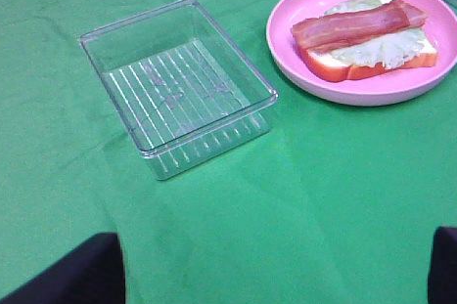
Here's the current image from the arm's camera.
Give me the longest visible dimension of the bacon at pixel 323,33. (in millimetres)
148 millimetres, roughly.
